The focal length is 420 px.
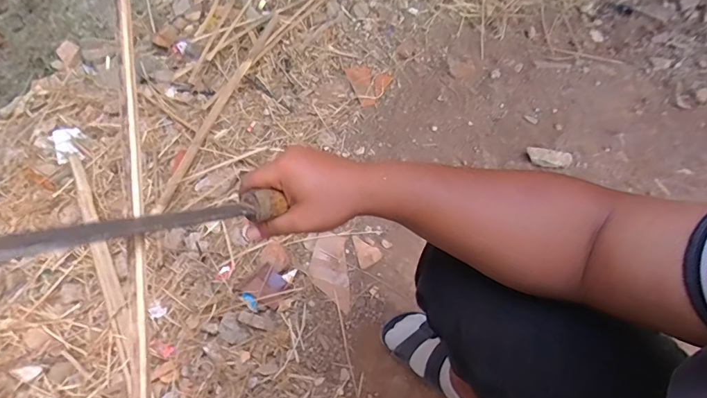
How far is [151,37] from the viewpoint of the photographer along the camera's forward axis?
1330mm

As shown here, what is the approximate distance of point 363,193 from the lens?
1.265 feet

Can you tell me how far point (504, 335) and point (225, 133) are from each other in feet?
2.86

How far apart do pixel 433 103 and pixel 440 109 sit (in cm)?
2.8

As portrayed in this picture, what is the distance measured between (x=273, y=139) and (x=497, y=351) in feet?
2.60

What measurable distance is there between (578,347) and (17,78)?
60.68 inches

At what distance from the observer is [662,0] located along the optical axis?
4.266 ft

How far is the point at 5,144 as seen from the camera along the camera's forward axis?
111.8 cm

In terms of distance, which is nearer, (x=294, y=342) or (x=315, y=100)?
(x=294, y=342)

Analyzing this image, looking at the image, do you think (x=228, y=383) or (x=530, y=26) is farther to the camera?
(x=530, y=26)

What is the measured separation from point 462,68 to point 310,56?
44.6cm

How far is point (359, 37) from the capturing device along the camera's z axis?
132.0cm

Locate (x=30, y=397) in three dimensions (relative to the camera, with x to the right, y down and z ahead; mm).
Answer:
(-613, 377, 786)

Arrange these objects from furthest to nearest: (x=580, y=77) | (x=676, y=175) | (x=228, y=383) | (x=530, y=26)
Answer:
(x=530, y=26), (x=580, y=77), (x=676, y=175), (x=228, y=383)

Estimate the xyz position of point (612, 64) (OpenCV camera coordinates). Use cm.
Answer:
(72.7, -37.8, 116.9)

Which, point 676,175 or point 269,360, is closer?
point 269,360

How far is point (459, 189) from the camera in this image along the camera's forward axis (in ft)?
1.31

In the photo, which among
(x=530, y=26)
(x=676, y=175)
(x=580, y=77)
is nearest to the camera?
(x=676, y=175)

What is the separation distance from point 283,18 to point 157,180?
0.64 meters

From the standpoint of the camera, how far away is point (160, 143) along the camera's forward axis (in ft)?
3.53

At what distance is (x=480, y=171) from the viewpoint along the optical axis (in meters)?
0.41

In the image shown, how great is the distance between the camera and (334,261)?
2.993 feet

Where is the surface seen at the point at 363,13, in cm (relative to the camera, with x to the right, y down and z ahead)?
(3.2, -62.0, 137.8)
